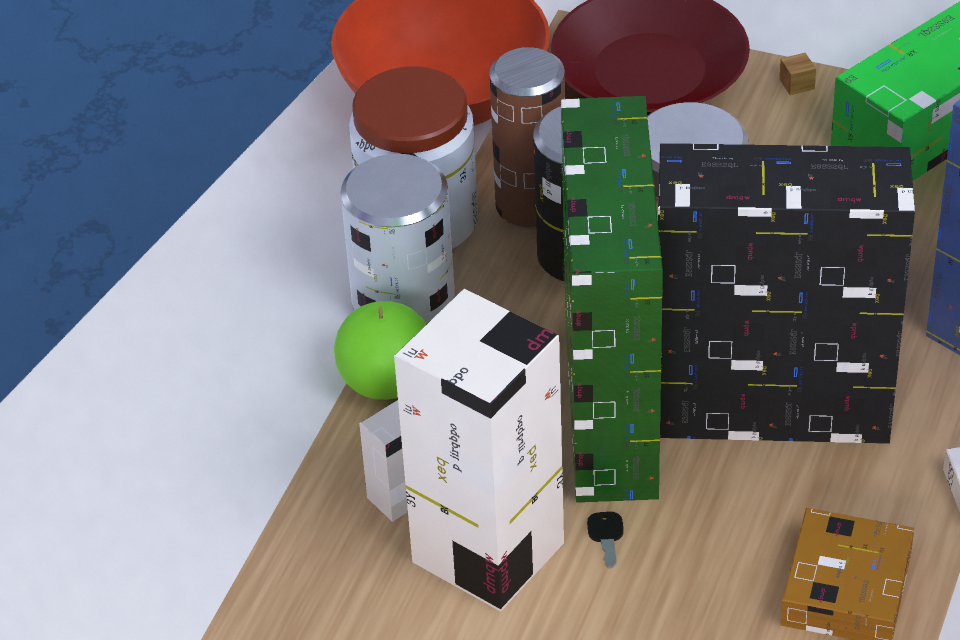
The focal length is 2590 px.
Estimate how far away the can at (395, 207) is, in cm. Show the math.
Real span ~ 10.4 cm
Opposite edges: (392, 154), (401, 303)
Span in pixels = sqrt((401 - 392)**2 + (303 - 154)**2) = 149 px
Depth = focal length * real span / span in pixels = 2590 * 10.4 / 149 = 180.8 cm
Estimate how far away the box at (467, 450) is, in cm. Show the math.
Real span ~ 9.9 cm
Opposite edges: (403, 452), (561, 448)
Span in pixels = sqrt((561 - 403)**2 + (452 - 448)**2) = 158 px
Depth = focal length * real span / span in pixels = 2590 * 9.9 / 158 = 162.3 cm
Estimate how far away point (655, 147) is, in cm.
191.3
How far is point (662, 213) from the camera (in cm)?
160.9
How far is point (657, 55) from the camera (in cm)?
203.7
